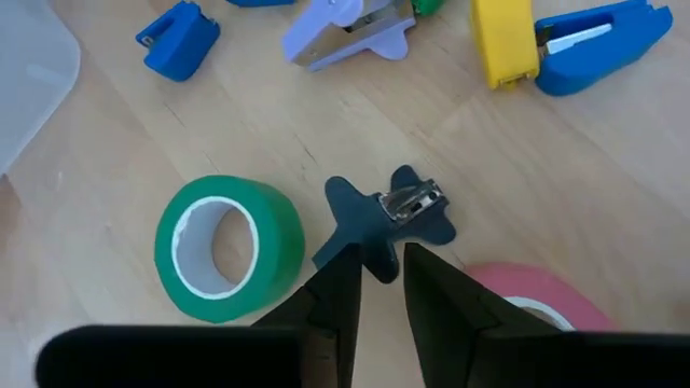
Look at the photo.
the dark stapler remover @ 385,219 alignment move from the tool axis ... 2mm right; 8mm up
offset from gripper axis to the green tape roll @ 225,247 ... 70mm left; 25mm down
